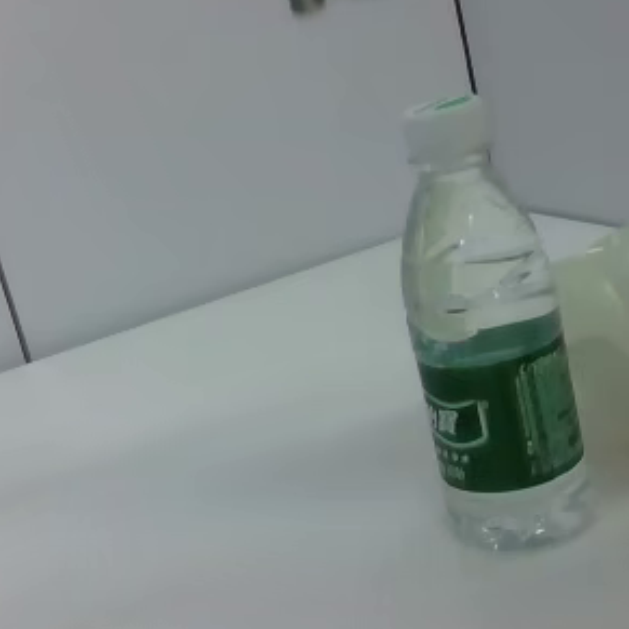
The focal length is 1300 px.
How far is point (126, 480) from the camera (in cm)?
69.8
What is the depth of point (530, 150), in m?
1.021
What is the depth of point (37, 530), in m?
0.659
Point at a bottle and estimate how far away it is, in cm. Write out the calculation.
Location: (478, 277)
Edges: (442, 103), (527, 544)
Size in the image = √((527 - 442)² + (544 - 103)²) = 449 px
Actual size ≈ 18.0 cm
Distance = focal length · actual size / size in the image = 1300 · 18.0 / 449 = 52.1 cm
